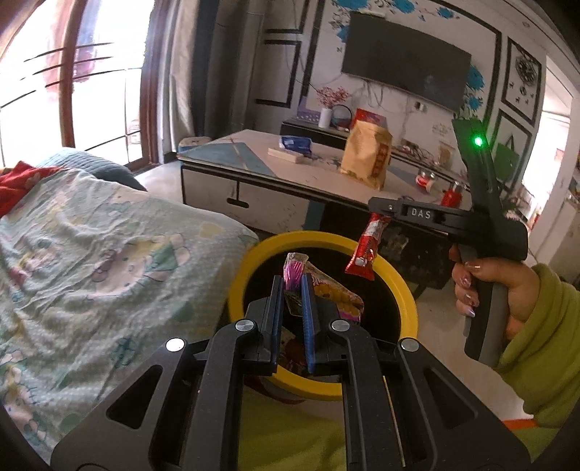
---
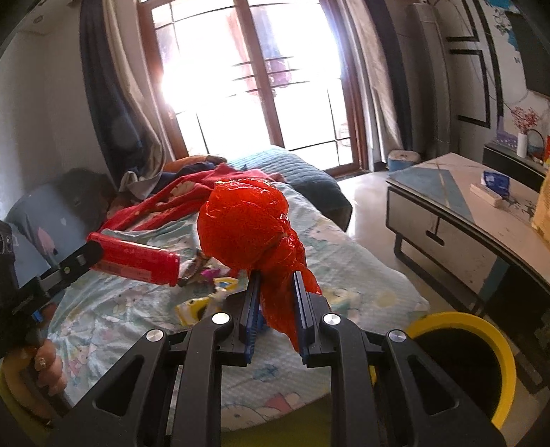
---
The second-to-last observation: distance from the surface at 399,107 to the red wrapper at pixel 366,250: 222 cm.
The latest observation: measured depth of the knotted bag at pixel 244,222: 11 cm.
